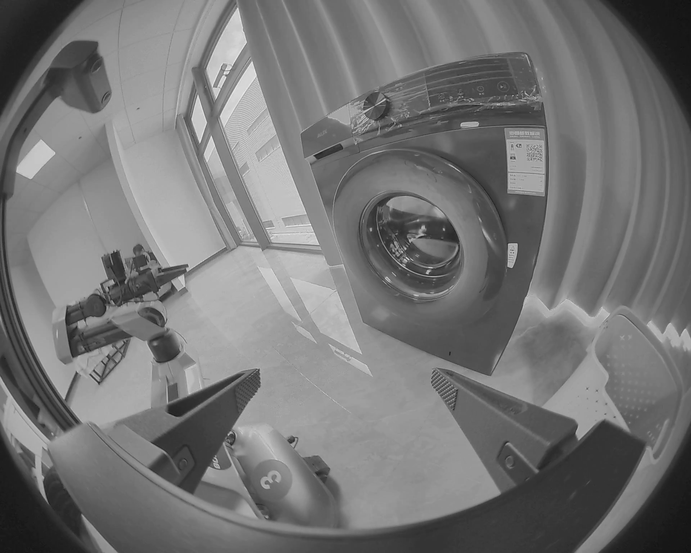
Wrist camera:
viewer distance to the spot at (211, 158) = 7.9 ft
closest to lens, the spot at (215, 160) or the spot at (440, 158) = The spot at (440, 158)
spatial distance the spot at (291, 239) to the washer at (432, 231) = 6.8 ft
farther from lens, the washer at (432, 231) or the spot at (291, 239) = The spot at (291, 239)
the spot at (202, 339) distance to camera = 3.9 ft
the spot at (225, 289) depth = 6.1 ft
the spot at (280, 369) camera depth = 2.7 ft
